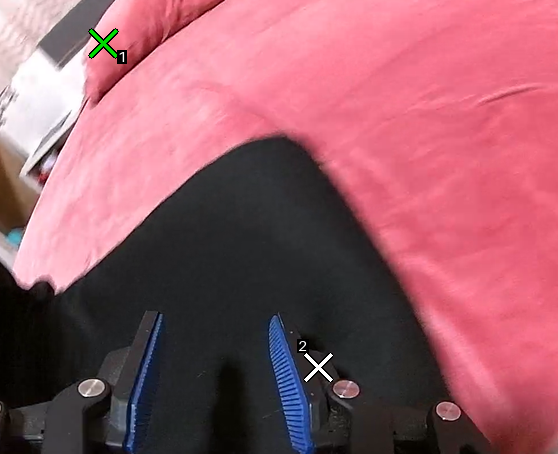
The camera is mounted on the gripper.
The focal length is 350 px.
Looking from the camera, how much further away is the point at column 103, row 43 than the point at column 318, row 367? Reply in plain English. Depth difference is 85.2 cm.
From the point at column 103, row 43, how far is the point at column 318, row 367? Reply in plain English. Looks like 122.3 cm.
